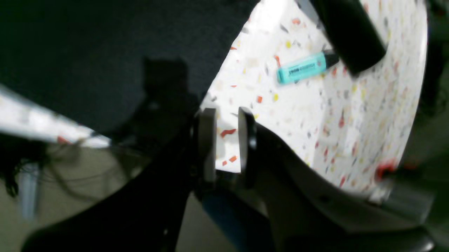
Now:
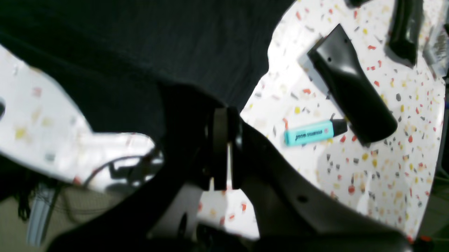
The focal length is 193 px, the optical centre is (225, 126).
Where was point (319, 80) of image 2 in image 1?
[308, 6]
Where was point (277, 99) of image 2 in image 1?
[266, 33]
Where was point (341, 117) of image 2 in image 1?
[332, 47]
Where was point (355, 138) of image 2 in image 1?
[345, 68]
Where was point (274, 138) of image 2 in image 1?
[267, 76]
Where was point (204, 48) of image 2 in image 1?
out of view
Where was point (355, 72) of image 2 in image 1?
out of view
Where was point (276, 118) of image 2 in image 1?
[267, 55]
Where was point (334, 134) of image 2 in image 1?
[327, 66]
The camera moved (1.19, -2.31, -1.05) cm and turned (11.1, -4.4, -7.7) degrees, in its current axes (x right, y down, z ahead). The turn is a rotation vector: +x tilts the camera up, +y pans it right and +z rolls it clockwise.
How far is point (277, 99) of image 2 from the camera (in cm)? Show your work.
Same point in image 1: (266, 33)
Lens distortion: small
Without the rotation = (266, 33) rotated by (-11.1, 4.4, 7.7) degrees = (288, 81)
Shift in y = 81 − 99 = -18 px
Pixels from centre = 81 − 126 = -45 px
Depth = (focal length × move down − pixels from centre × move ahead) / shift = (193 × (-2.31) − (-45) × (-1.05)) / (-18) = (-445.83 − 47.25) / (-18) = -493.08 / (-18) = 27.4 cm
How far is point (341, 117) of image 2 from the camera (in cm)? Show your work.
Same point in image 1: (332, 47)
Lens distortion: small
Without the rotation = (332, 47) rotated by (-11.1, 4.4, 7.7) degrees = (353, 101)
Shift in y = 101 − 117 = -16 px
Pixels from centre = 101 − 126 = -25 px
Depth = (focal length × move down − pixels from centre × move ahead) / shift = (193 × (-2.31) − (-25) × (-1.05)) / (-16) = (-445.83 − 26.25) / (-16) = -472.08 / (-16) = 29.5 cm
